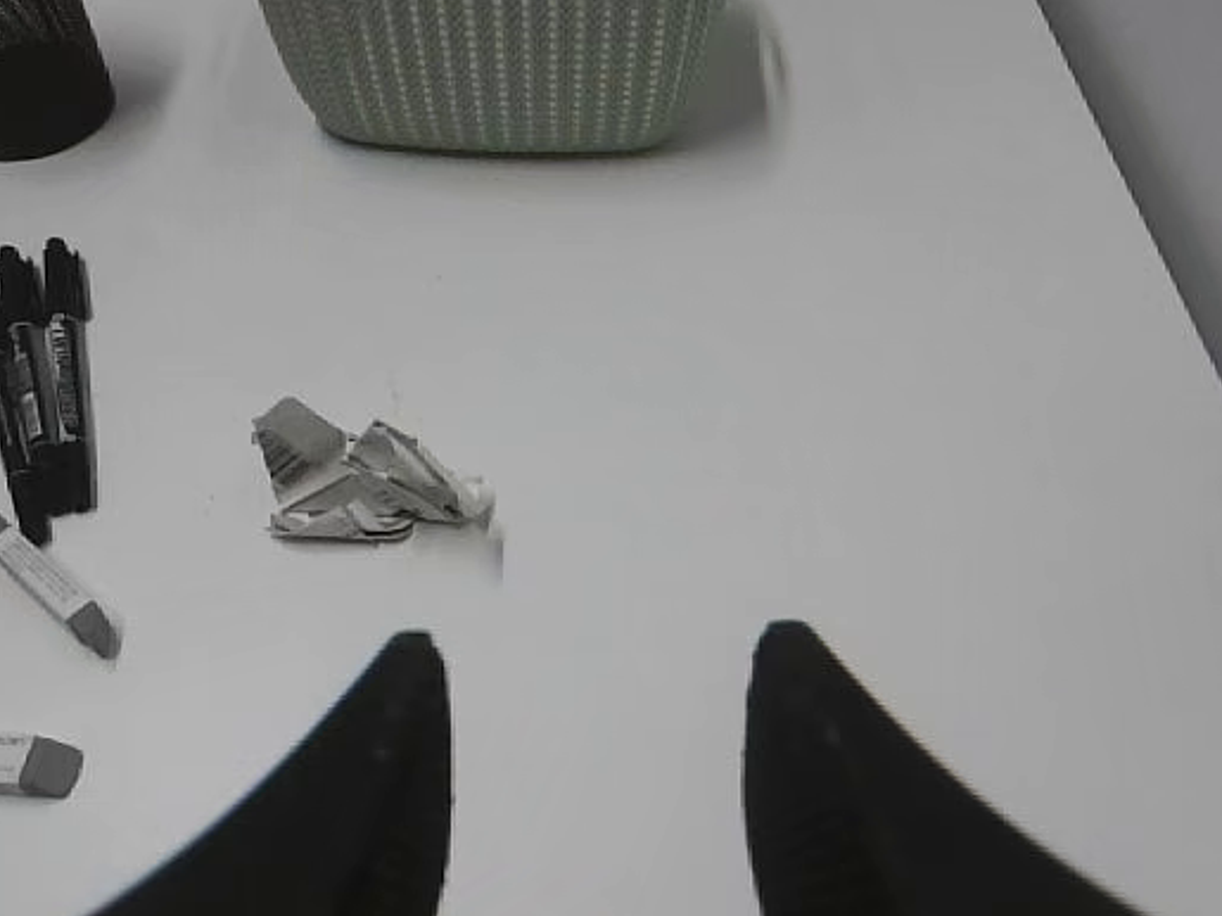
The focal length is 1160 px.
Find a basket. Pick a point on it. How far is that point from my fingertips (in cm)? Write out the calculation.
Where the fingertips would meet: at (606, 722), depth ≈ 12.1 cm
Basket: at (499, 53), depth ≈ 46.9 cm
Ahead = object depth - fingertip depth = 46.9 - 12.1 = 34.8 cm
Right of the fingertips ≈ -4.6 cm
Down from the fingertips ≈ -19.6 cm
Total distance = √(ahead² + right² + down²) = √(34.8² + (-4.6)² + (-19.6)²) = 40.2 cm
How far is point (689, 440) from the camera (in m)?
0.425
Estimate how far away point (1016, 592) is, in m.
0.390
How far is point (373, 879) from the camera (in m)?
0.085
